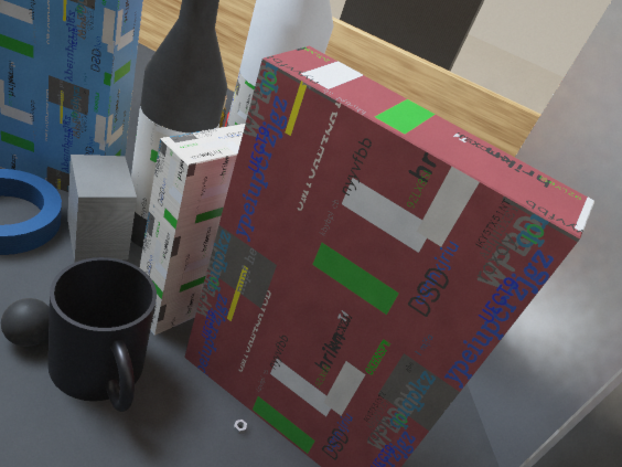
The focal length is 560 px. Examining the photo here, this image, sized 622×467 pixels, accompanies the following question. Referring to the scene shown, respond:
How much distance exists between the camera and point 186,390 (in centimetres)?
47.7

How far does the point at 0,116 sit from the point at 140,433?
37.1 cm

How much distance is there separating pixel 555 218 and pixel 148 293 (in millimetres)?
308

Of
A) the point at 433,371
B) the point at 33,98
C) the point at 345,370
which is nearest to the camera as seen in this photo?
the point at 433,371

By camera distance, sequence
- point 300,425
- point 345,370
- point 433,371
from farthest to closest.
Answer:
point 300,425 > point 345,370 > point 433,371

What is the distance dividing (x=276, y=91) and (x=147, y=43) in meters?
0.907

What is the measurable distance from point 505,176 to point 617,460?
0.339m

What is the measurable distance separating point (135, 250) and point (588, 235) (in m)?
0.434

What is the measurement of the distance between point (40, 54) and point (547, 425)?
57.1 centimetres

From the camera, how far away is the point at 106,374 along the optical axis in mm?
426

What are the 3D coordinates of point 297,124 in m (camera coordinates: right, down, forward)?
(-0.008, -0.066, 0.338)

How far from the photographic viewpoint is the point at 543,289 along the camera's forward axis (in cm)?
49.9

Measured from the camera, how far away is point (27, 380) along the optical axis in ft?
1.440

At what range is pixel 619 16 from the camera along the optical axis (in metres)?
0.467

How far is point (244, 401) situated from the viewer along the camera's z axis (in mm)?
479

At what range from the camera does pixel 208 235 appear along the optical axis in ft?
1.545

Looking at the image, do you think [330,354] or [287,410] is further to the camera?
[287,410]

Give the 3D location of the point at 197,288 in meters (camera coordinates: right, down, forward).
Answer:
(-0.104, 0.051, 0.511)

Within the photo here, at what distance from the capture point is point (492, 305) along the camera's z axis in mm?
317

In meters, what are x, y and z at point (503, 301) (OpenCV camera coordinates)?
(0.108, 0.038, 0.313)

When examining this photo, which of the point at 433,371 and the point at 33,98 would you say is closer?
the point at 433,371

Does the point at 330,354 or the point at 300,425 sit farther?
the point at 300,425

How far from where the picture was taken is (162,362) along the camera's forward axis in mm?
490
